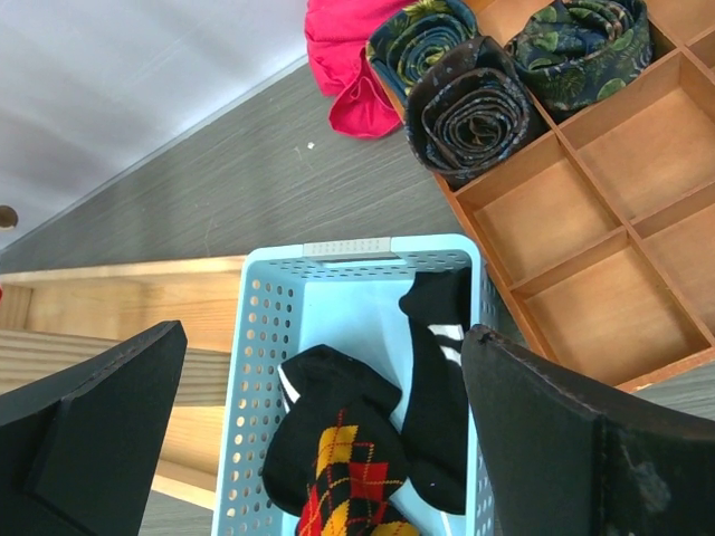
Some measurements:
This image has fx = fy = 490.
> What's the distance between the gripper's fingertips and the sock @ (434, 304)?
About 22.1 centimeters from the sock @ (434, 304).
> What's the distance between the gripper's fingertips and the blue basket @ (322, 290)?
About 32.2 centimeters from the blue basket.
